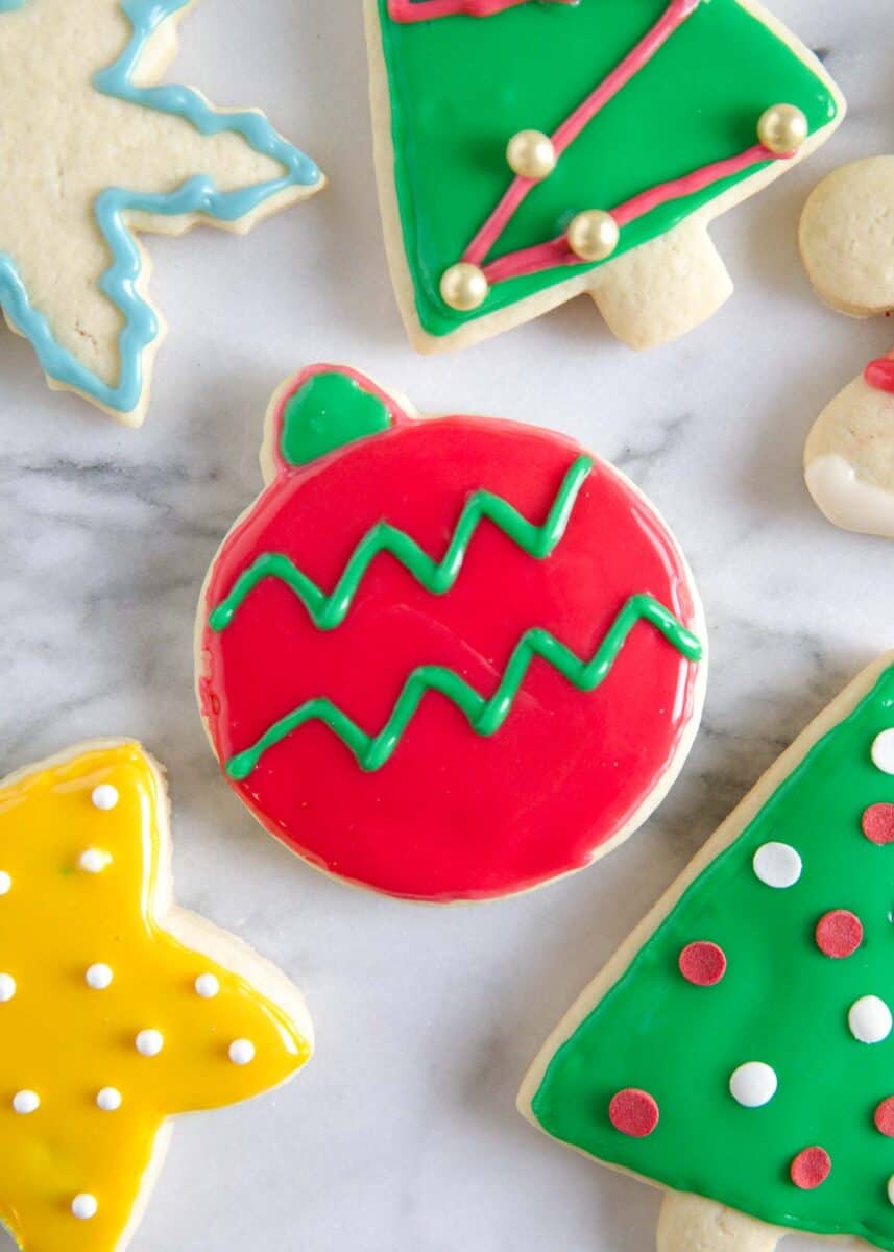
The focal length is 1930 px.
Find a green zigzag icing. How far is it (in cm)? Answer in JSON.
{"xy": [467, 696], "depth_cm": 27.8}
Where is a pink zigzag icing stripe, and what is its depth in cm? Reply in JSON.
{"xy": [627, 214], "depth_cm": 28.0}
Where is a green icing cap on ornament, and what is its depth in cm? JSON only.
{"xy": [330, 415], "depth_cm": 28.4}
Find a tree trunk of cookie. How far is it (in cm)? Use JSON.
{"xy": [662, 287], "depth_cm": 28.3}
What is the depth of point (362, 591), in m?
0.28
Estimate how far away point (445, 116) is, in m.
0.28
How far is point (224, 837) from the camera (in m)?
0.30
